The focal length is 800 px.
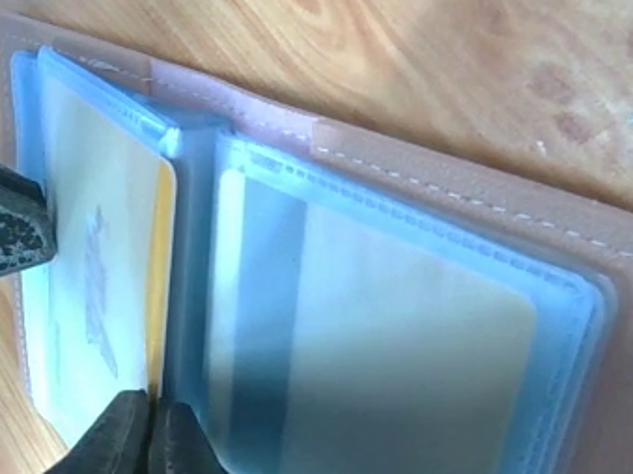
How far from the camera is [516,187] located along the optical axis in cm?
9.9

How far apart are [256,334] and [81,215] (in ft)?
0.169

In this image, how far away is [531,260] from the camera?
9.5 centimetres

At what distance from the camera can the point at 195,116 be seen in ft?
0.430

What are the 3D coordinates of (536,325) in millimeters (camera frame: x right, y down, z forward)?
(25, 10, 96)

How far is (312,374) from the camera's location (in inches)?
4.85

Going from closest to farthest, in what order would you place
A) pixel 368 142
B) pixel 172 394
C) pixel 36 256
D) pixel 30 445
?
pixel 368 142 → pixel 172 394 → pixel 36 256 → pixel 30 445

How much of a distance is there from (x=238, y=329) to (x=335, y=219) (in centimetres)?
3.1

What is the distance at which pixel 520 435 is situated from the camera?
10.1 centimetres

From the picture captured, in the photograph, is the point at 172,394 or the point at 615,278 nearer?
the point at 615,278

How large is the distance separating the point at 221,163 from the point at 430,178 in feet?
0.120

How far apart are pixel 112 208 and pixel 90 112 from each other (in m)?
0.018

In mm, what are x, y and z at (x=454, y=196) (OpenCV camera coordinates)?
(17, -5, 104)

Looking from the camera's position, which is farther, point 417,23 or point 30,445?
point 30,445

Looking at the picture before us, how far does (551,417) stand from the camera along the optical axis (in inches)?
3.84

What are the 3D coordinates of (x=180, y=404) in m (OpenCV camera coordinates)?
(-0.024, 0.030, 0.139)

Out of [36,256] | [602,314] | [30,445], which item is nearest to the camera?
[602,314]

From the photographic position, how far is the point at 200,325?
0.139 m

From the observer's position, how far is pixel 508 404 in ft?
0.331

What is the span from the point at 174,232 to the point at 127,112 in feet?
0.075

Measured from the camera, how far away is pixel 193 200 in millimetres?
129

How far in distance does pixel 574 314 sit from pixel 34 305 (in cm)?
13.6

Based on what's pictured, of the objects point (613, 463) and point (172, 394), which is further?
point (172, 394)
